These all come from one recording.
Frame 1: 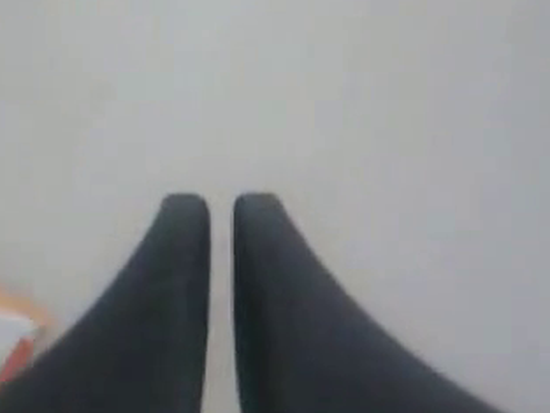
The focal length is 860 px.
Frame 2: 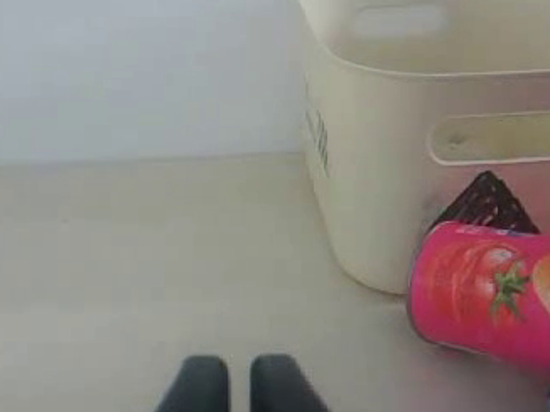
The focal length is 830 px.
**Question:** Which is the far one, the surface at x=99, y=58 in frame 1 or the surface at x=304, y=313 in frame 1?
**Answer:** The surface at x=99, y=58 in frame 1

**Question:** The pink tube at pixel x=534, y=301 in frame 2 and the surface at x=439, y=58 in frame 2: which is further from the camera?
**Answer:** The surface at x=439, y=58 in frame 2

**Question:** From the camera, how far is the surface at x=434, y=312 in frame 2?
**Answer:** Roughly 38 centimeters

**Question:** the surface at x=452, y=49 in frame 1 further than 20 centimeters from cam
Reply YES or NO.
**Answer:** YES

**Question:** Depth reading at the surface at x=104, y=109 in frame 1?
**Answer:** Roughly 29 centimeters

